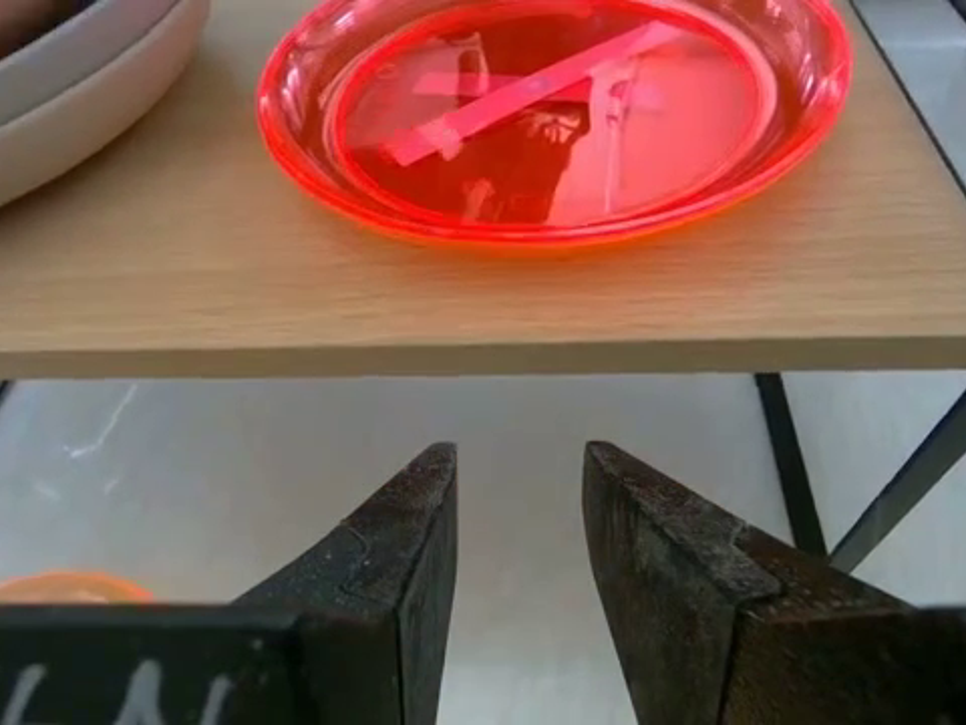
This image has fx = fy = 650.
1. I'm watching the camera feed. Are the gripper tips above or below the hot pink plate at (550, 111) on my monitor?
In the shot, the gripper tips are below the hot pink plate at (550, 111).
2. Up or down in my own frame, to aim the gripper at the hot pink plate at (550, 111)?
Go up.
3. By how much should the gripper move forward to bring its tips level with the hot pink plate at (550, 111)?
About 10.2 cm, forward only.
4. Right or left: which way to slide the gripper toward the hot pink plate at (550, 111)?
Right for the hot pink plate at (550, 111).
